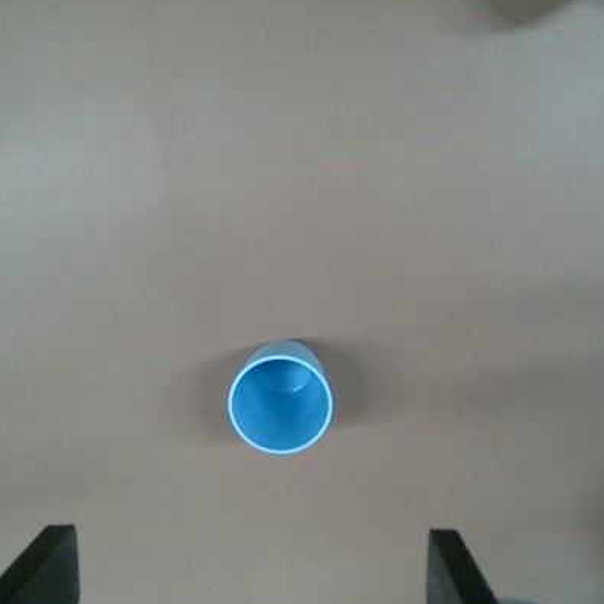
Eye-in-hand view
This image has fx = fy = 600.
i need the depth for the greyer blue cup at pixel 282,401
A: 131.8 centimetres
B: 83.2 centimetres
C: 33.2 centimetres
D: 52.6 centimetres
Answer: D: 52.6 centimetres
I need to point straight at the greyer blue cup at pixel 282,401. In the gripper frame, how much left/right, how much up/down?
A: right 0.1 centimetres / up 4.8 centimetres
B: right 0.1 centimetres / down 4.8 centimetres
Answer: B: right 0.1 centimetres / down 4.8 centimetres
